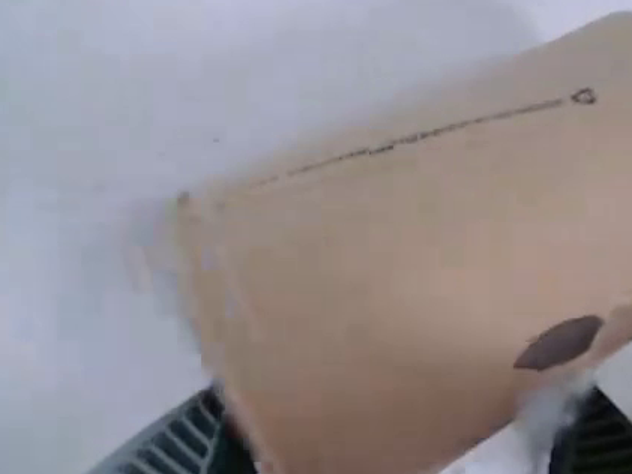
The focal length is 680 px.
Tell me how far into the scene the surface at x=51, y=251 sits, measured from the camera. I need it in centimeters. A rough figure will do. 17
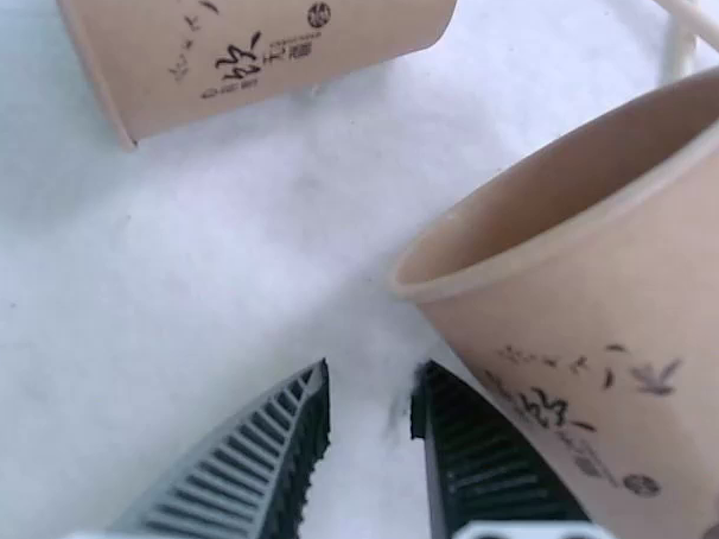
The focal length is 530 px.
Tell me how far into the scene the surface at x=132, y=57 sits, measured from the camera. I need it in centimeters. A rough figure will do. 10
